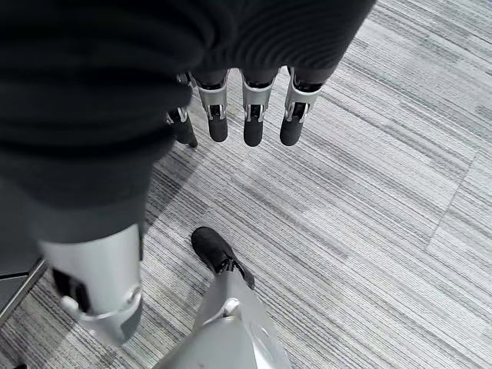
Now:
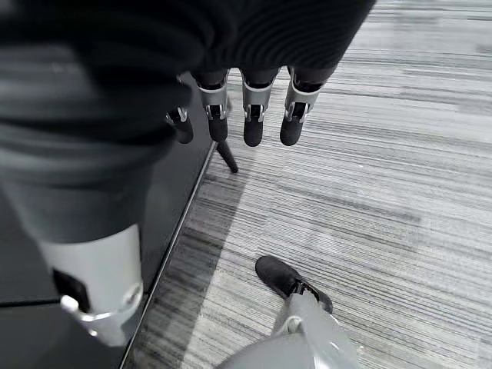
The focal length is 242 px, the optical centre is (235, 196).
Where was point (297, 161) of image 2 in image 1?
[259, 159]
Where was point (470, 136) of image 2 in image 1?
[426, 194]
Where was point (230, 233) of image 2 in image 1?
[165, 211]
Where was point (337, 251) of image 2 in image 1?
[262, 262]
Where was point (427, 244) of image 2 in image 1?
[342, 281]
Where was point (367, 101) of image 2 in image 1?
[353, 120]
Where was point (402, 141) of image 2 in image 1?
[365, 175]
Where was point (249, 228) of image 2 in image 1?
[186, 213]
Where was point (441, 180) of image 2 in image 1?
[381, 227]
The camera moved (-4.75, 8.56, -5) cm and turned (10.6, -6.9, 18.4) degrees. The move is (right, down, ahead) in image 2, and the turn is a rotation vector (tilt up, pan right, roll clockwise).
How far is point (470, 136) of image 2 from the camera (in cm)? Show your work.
Same point in image 1: (426, 194)
Lens distortion: small
Corrected for the turn = (426, 194) rotated by (-10.6, 6.9, -18.4) degrees = (472, 169)
Shift in y = 169 − 136 = 33 px
Pixels from centre = 169 − 196 = -27 px
Depth = (focal length × move down − pixels from centre × move ahead) ÷ shift = (242 × 8.56 − (-27) × (-5)) ÷ 33 = (2071.52 − 135) ÷ 33 = 1936.52 ÷ 33 = 58.7 cm
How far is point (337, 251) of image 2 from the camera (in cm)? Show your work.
Same point in image 1: (262, 262)
Lens distortion: small
Corrected for the turn = (262, 262) rotated by (-10.6, 6.9, -18.4) degrees = (324, 297)
Shift in y = 297 − 251 = 46 px
Pixels from centre = 297 − 196 = 101 px
Depth = (focal length × move down − pixels from centre × move ahead) ÷ shift = (242 × 8.56 − 101 × (-5)) ÷ 46 = (2071.52 − (-505)) ÷ 46 = 2576.52 ÷ 46 = 56.0 cm
